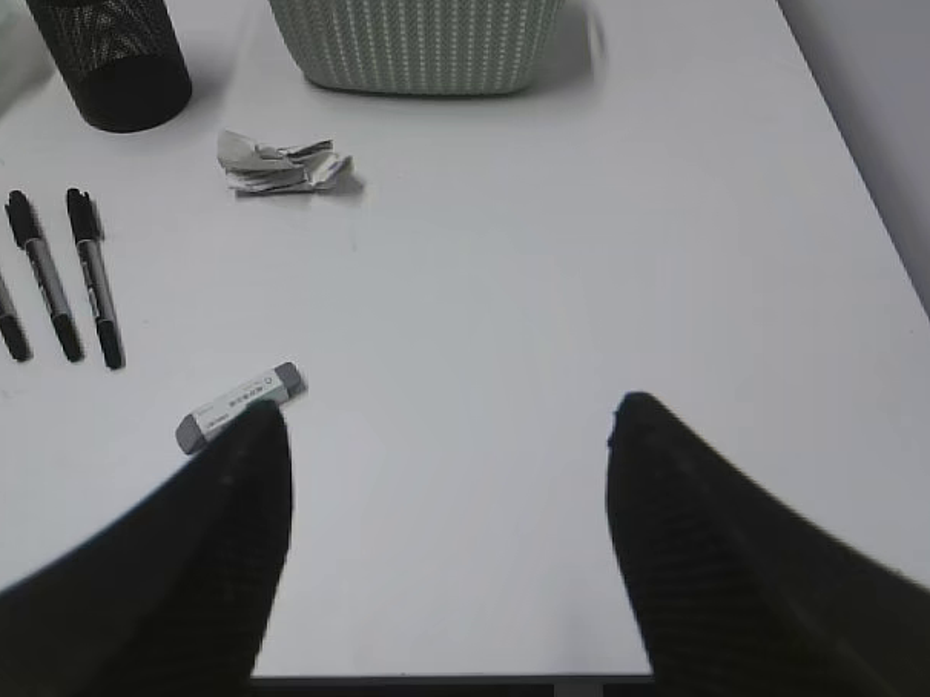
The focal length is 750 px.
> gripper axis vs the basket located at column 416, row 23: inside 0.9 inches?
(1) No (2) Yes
1
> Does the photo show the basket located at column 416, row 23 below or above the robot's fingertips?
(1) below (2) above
2
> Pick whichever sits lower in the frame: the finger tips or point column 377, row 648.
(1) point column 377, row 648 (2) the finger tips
1
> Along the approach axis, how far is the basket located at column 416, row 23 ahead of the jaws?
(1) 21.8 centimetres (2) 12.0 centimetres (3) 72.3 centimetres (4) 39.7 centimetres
4
